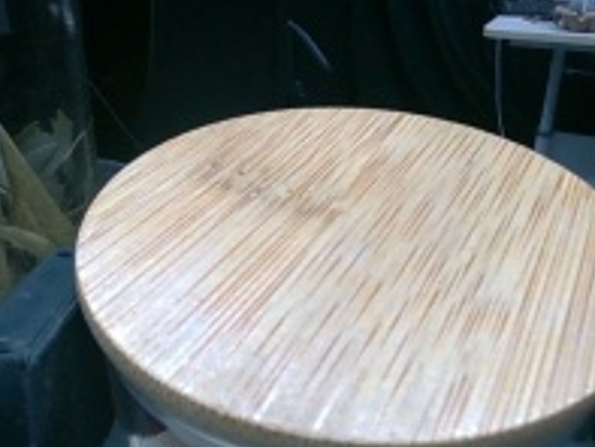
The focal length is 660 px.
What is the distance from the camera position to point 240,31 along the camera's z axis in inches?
62.79

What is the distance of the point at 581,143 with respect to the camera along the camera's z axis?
5.941 feet

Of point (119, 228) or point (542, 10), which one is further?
point (542, 10)

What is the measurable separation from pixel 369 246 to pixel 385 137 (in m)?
0.02

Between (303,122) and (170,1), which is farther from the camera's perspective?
(170,1)

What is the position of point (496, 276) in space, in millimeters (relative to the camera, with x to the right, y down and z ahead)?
(19, 5, 62)

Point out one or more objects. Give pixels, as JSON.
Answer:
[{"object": "bamboo-lidded glass jar", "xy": [366, 279]}]

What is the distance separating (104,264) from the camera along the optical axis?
0.06 m

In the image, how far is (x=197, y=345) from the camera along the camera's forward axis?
5.4 cm

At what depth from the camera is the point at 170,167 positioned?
0.253 ft

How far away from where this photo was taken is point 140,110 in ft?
5.75

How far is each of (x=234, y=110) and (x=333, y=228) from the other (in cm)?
165.5

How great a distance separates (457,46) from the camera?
2093 mm

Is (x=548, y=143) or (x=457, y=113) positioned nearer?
(x=548, y=143)

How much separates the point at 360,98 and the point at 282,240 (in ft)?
7.39

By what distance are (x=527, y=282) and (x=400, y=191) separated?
0.058ft

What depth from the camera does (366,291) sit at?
5.9cm

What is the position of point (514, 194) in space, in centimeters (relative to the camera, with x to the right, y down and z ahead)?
(2.4, -0.3, 7.3)
